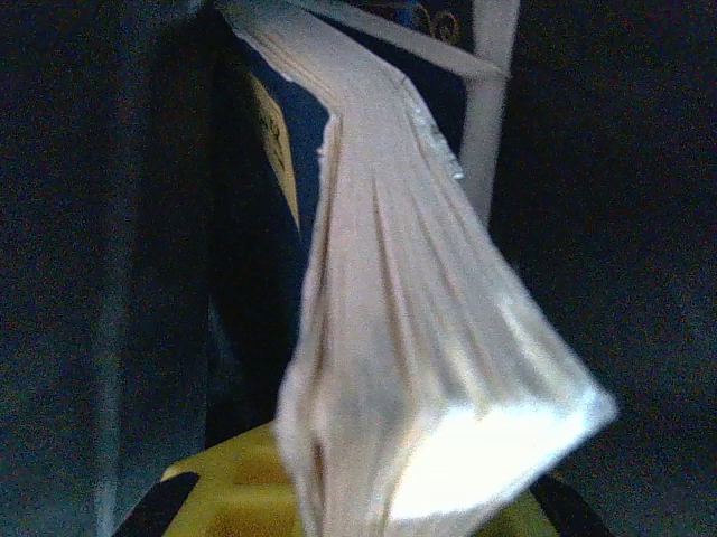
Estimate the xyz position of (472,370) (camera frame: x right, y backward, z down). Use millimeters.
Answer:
(15, -56, 13)

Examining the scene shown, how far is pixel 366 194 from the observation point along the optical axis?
69 millimetres

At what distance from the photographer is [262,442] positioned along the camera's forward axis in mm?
73

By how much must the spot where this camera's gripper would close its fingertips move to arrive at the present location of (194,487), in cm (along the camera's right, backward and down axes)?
(-2.4, 3.3, -0.3)

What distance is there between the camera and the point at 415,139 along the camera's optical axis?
0.07 meters

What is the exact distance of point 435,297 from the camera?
61 mm

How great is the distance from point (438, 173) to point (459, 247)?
0.046 ft

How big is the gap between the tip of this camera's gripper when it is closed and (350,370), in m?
0.04

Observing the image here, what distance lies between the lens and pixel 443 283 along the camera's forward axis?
0.203 ft

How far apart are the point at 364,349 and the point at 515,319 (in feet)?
0.07

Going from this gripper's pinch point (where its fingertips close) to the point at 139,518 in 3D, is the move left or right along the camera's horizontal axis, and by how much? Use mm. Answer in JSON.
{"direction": "left", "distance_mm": 28}

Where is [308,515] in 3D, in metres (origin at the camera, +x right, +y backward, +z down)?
(-0.006, -0.057, 0.032)

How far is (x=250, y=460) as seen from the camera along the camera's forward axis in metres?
0.07

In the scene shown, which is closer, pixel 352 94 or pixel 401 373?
pixel 401 373

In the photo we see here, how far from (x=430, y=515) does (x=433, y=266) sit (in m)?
0.03

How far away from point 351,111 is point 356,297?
3.5 cm

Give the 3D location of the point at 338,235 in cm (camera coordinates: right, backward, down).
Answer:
(-0.3, -6.6, -0.5)

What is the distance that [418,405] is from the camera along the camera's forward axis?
0.05 meters

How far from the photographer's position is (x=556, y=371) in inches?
2.29

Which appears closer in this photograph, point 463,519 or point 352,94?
point 463,519

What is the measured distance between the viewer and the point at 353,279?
0.06m
